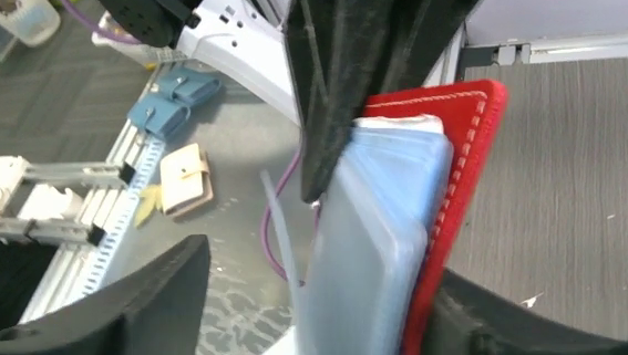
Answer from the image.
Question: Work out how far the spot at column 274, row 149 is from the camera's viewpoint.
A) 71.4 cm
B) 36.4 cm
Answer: A

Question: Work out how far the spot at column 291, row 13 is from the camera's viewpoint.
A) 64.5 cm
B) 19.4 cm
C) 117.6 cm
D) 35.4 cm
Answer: B

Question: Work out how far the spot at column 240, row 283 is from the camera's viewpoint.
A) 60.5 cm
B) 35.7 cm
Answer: A

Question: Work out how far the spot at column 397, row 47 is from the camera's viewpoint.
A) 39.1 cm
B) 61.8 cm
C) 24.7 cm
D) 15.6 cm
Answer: D

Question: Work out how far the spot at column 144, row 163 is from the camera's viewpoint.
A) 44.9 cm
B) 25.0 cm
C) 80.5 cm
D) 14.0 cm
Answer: C

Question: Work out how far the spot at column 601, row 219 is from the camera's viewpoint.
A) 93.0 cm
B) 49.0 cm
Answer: B

